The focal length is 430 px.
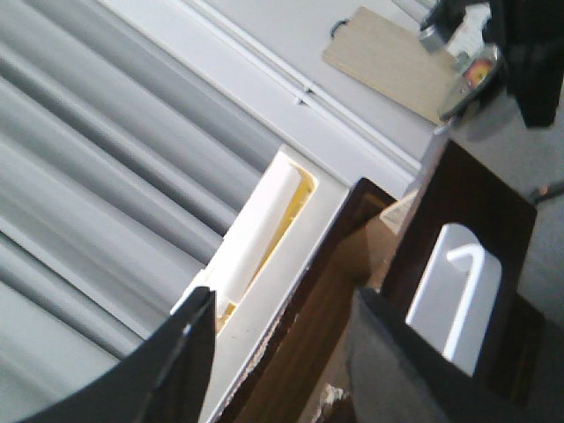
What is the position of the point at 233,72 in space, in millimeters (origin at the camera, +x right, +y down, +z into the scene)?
(-125, -314, 1125)

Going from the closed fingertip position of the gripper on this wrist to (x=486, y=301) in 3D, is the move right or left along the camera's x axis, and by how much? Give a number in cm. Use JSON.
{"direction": "right", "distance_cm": 9.5}

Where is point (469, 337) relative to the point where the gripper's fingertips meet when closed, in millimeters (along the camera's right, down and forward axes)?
(83, 30, 78)

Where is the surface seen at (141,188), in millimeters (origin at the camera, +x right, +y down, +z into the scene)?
(-292, -12, 901)

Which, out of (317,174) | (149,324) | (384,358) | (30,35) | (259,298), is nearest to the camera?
(384,358)

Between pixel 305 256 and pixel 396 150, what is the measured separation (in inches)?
34.08

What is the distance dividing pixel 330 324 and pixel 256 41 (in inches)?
36.67

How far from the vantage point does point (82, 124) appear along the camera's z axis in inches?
37.36

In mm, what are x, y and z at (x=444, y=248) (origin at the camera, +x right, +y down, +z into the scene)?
(91, 31, 246)

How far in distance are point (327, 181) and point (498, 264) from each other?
189 mm

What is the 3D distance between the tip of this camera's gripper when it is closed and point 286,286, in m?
0.214

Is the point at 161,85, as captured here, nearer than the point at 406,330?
No

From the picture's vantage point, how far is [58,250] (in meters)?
0.795

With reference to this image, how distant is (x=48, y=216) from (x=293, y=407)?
2.205ft

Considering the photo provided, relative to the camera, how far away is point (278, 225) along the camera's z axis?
35.2 centimetres

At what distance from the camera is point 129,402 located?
0.205 feet

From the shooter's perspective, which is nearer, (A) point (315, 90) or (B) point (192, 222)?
(B) point (192, 222)

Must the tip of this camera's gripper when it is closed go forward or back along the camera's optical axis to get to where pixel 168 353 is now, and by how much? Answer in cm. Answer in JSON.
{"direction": "back", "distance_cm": 3.9}

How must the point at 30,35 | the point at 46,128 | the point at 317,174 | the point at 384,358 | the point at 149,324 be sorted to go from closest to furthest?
1. the point at 384,358
2. the point at 317,174
3. the point at 149,324
4. the point at 46,128
5. the point at 30,35

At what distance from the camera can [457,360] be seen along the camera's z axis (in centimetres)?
18.9

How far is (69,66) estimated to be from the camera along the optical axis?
99.8cm

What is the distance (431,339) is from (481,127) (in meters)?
0.727

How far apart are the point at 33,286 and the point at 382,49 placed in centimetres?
104.8

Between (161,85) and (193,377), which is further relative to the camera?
(161,85)

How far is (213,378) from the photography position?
285mm

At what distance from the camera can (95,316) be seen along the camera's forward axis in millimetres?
755

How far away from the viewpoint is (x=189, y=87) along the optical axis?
1.082 meters
